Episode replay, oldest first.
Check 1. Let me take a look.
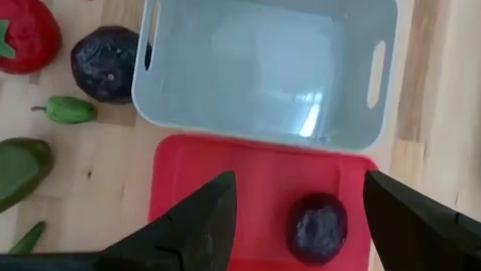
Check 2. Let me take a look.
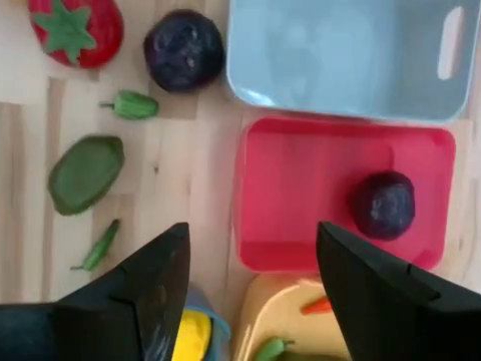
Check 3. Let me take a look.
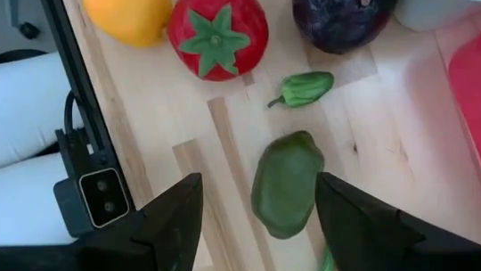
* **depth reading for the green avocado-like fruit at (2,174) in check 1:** 10.9 in
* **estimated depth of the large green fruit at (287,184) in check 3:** 7.6 in
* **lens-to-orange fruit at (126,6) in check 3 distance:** 7.8 in
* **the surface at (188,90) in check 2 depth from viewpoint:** 10.4 in
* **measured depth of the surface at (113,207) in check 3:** 9.2 in
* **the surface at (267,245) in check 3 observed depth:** 9.6 in
